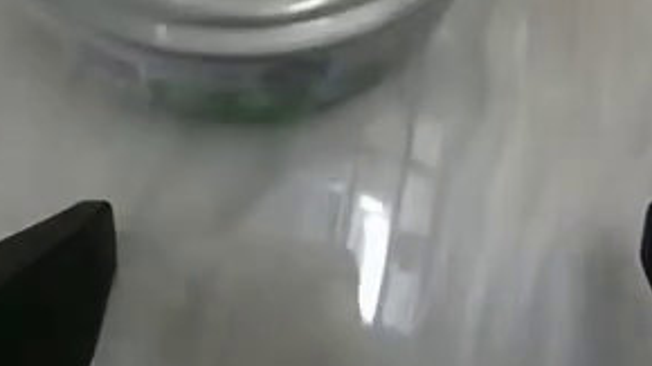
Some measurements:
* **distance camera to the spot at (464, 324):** 11.7 cm
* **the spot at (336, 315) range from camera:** 11.5 cm
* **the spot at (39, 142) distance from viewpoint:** 11.4 cm
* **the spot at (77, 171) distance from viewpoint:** 11.4 cm
